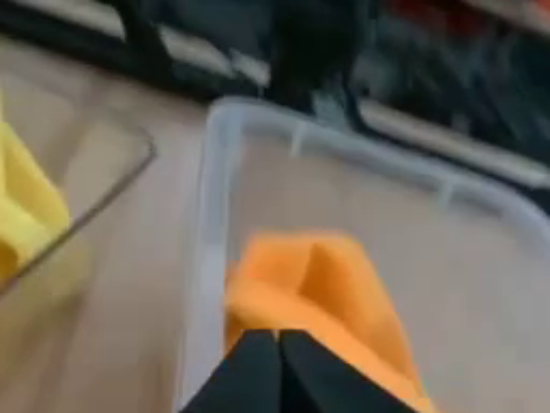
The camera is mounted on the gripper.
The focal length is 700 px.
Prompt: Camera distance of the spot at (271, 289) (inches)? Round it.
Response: 12 inches.

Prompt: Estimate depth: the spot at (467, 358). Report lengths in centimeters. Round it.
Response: 37 centimeters.

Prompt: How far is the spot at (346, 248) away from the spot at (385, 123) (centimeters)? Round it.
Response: 49 centimeters.

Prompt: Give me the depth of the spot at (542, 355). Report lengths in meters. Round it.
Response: 0.33 meters.

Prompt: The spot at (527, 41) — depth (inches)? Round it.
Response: 142 inches.

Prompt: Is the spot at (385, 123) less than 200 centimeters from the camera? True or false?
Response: True.

